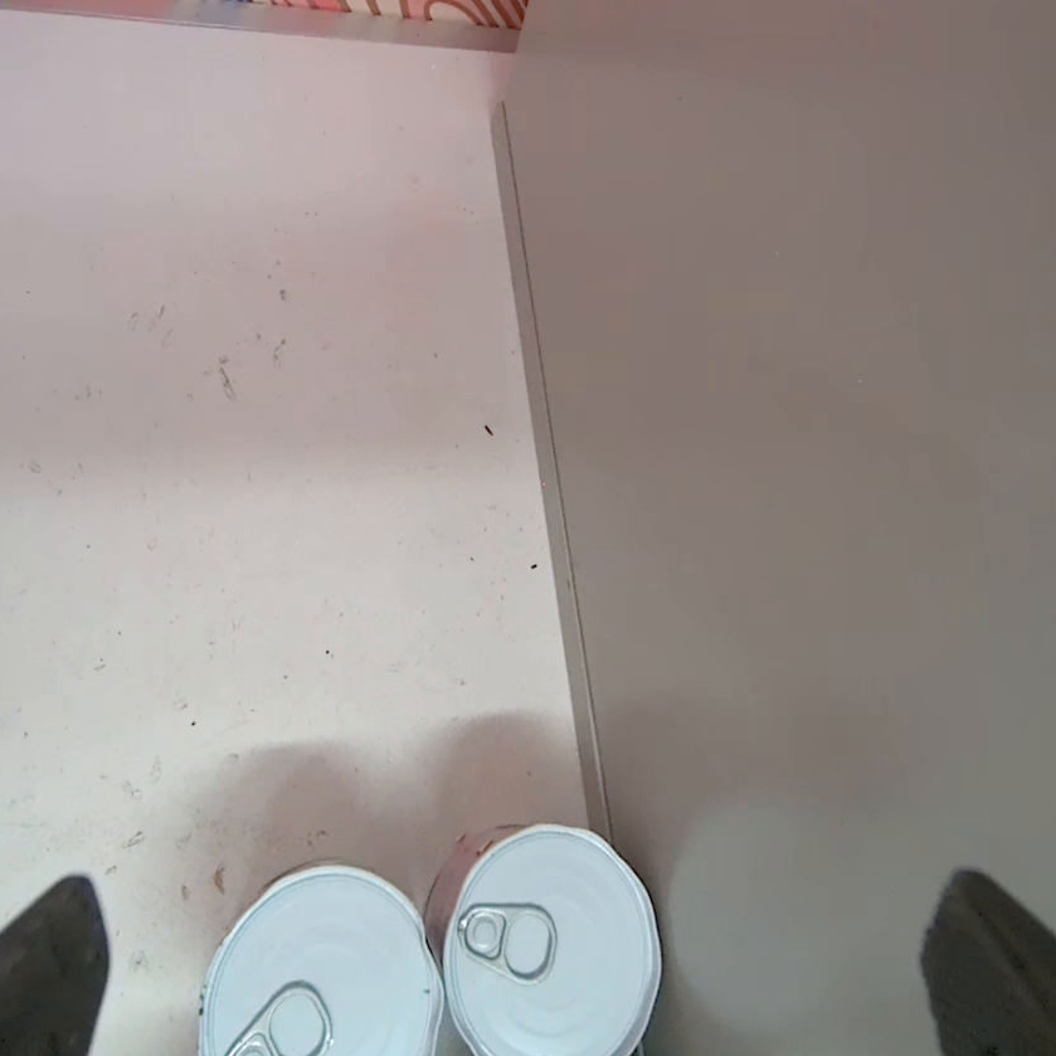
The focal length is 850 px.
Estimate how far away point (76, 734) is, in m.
0.330
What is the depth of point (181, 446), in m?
0.382
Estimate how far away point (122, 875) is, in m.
0.316
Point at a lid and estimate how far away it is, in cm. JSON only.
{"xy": [317, 1042], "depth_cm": 26.1}
